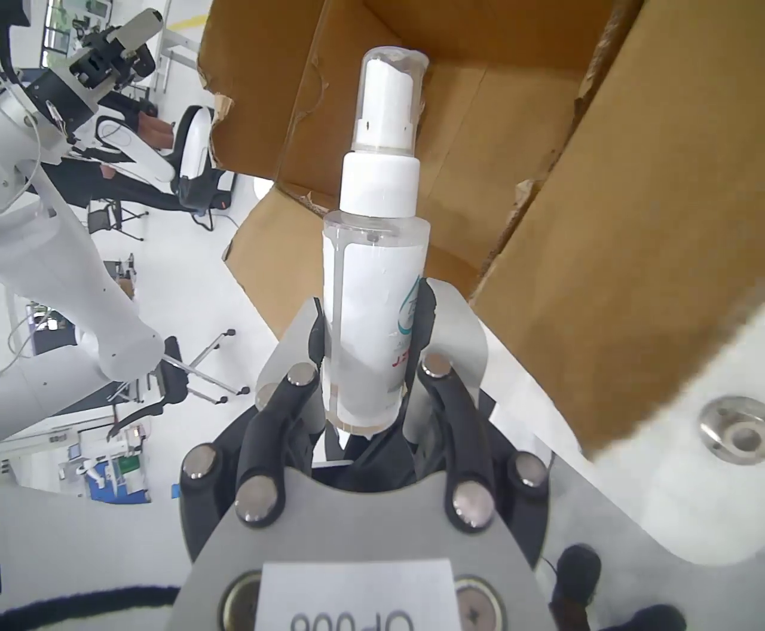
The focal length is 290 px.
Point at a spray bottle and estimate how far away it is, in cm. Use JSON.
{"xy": [375, 242], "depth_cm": 9.5}
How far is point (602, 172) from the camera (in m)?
0.13
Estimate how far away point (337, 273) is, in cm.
10.3
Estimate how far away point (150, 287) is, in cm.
351.8
